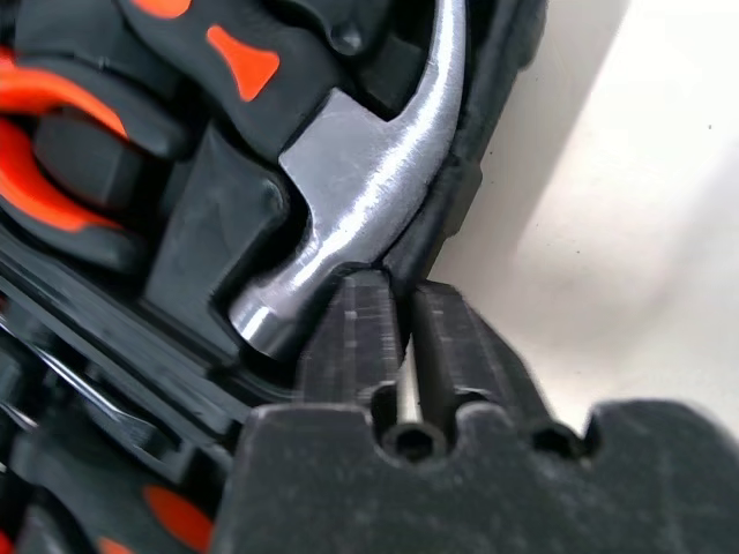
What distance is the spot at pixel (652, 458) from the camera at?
5 centimetres.
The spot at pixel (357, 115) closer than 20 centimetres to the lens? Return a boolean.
True
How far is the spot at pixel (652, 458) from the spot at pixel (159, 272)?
12 centimetres.
